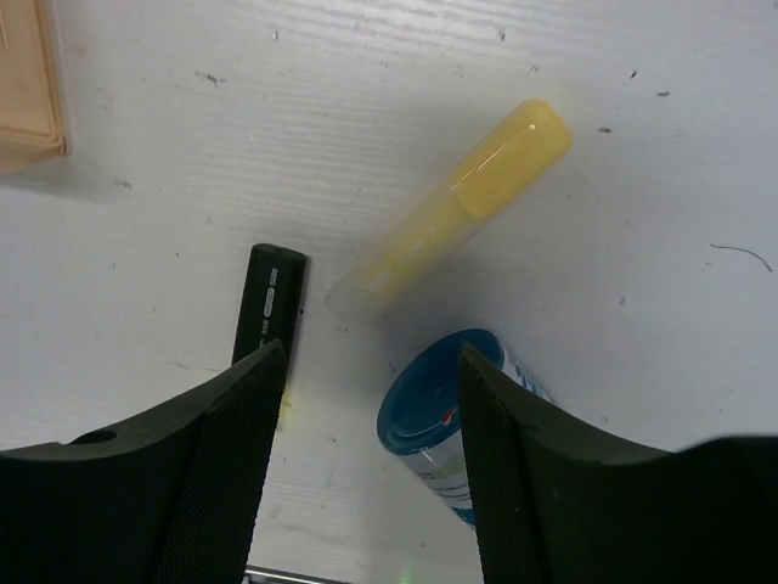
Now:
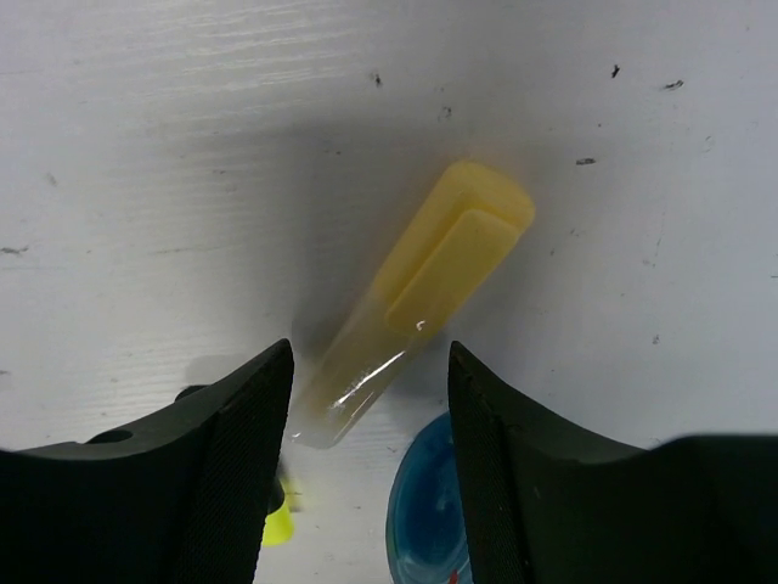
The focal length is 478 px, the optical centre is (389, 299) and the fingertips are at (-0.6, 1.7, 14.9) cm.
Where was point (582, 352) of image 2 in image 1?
[571, 296]
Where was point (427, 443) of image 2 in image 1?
[431, 354]
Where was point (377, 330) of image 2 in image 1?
[444, 199]
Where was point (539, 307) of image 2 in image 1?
[548, 242]
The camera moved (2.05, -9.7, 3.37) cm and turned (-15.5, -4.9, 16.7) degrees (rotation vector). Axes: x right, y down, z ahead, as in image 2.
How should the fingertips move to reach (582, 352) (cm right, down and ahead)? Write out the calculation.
In image 1: (571, 296)
Lens distortion: small
With the camera's turn undone = (571, 296) rotated by (15.5, 4.9, -16.7) degrees = (602, 97)
Disparity in y = 97 − 352 = -255 px
Pixels from centre = 97 − 299 = -202 px
Depth = (focal length × move down − pixels from centre × move ahead) ÷ disparity = (478 × (-9.7) − (-202) × 3.37) ÷ (-255) = (-4636.6 − (-680.74)) ÷ (-255) = -3955.86 ÷ (-255) = 15.5 cm
Right of the camera = (x − centre x) × depth ÷ focal length = (582 − 389) × 15.5 ÷ 478 = 6.3 cm
Down from the camera = (y − centre y) × depth ÷ focal length = (352 − 299) × 15.5 ÷ 478 = 1.7 cm
Offset = (right, down, depth) − fingertips = (6.3, 1.7, 15.5) − (-0.6, 1.7, 14.9) = (6.9, 0.0, 0.6) cm
Between the fingers? no
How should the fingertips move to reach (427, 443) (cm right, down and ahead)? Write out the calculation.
In image 1: (431, 354)
Lens distortion: small
With the camera's turn undone = (431, 354) rotated by (15.5, 4.9, -16.7) degrees = (468, 205)
Disparity in y = 205 − 443 = -238 px
Pixels from centre = 205 − 299 = -94 px
Depth = (focal length × move down − pixels from centre × move ahead) ÷ disparity = (478 × (-9.7) − (-94) × 3.37) ÷ (-238) = (-4636.6 − (-316.78)) ÷ (-238) = -4319.82 ÷ (-238) = 18.2 cm
Right of the camera = (x − centre x) × depth ÷ focal length = (427 − 389) × 18.2 ÷ 478 = 1.4 cm
Down from the camera = (y − centre y) × depth ÷ focal length = (443 − 299) × 18.2 ÷ 478 = 5.5 cm
Offset = (right, down, depth) − fingertips = (1.4, 5.5, 18.2) − (-0.6, 1.7, 14.9) = (2.0, 3.8, 3.3) cm
Between the fingers? no
